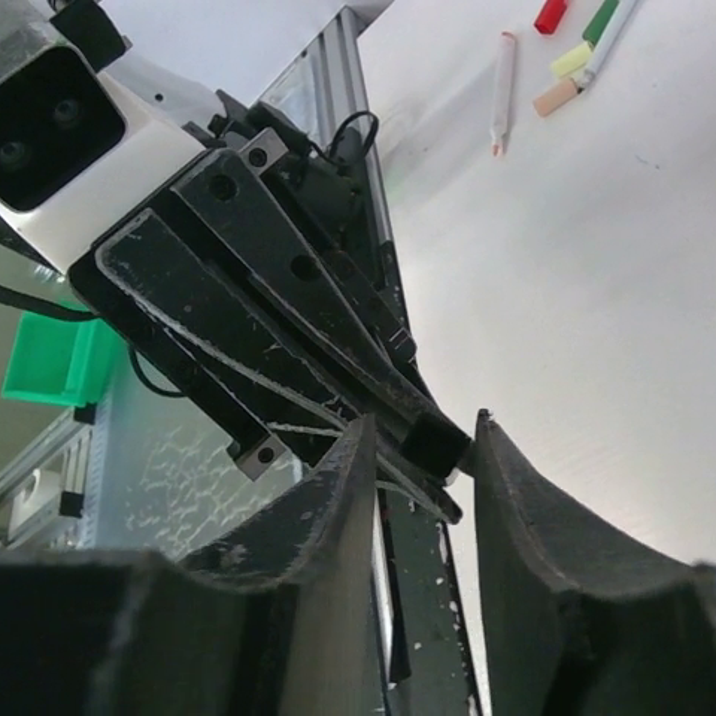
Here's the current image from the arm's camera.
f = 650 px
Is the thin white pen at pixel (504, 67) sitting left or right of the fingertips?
right

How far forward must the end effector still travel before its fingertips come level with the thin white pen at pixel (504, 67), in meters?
0.393 meters

